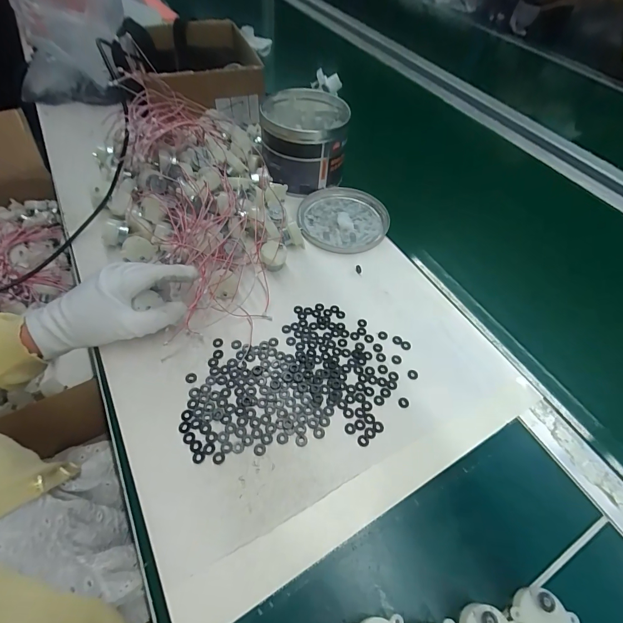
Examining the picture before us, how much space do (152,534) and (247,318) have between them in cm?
21.2

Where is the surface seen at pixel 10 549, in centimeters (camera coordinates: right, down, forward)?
(-18.5, 14.7, 21.3)

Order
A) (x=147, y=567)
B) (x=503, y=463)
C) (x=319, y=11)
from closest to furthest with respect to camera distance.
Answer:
(x=147, y=567) < (x=503, y=463) < (x=319, y=11)

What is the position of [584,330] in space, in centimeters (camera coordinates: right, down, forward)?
(60.4, 4.1, 76.3)

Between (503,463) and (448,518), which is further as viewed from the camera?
(503,463)

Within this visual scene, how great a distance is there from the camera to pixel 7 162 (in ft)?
1.937

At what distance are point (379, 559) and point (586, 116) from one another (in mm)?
1274

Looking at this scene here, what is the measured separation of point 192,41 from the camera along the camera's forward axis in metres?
0.659

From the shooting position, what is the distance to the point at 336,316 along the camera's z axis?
402 mm

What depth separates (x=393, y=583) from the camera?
0.261 metres

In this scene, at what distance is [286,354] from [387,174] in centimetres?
111.8

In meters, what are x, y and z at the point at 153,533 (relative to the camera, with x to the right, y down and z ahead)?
(-0.122, 0.172, 0.268)

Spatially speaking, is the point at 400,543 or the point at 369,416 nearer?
the point at 400,543

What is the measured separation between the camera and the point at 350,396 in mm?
346

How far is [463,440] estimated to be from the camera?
1.076 ft

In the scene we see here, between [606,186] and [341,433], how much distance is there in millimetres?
696

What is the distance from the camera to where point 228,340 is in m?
0.374

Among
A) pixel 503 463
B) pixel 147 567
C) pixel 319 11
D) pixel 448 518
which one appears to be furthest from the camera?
pixel 319 11

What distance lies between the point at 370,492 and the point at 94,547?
23.9cm

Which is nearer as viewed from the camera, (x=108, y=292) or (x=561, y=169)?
(x=108, y=292)

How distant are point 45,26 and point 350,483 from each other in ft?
2.659

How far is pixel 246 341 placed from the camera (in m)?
0.374

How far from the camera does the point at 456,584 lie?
0.263 metres
